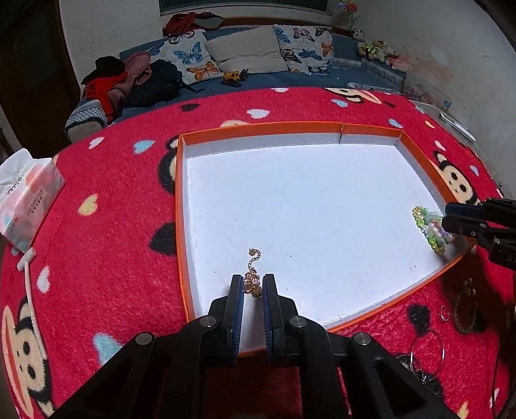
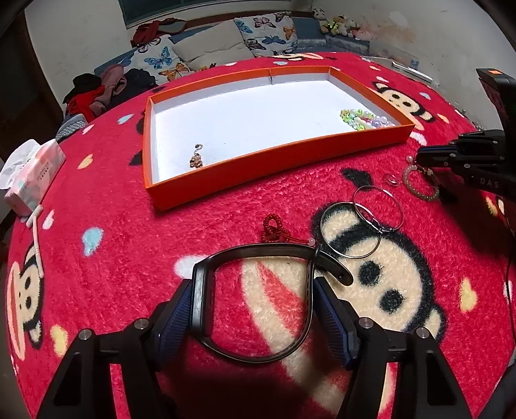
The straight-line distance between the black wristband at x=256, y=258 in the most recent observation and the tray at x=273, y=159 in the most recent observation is 7.8 cm.
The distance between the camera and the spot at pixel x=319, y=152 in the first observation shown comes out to 22.8 cm.
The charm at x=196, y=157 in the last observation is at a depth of 19.6 cm.
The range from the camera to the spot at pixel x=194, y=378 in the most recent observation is 9.3 cm.
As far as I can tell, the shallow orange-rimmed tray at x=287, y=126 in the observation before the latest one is 21.3 cm from the camera.
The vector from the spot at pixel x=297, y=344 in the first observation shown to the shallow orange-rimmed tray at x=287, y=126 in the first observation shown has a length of 20.4 cm.
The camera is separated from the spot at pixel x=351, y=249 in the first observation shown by 16.0 cm.
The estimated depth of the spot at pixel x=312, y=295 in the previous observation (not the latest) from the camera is 13.8 cm.
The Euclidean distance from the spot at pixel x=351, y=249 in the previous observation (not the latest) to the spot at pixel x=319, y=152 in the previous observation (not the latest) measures 11.8 cm.
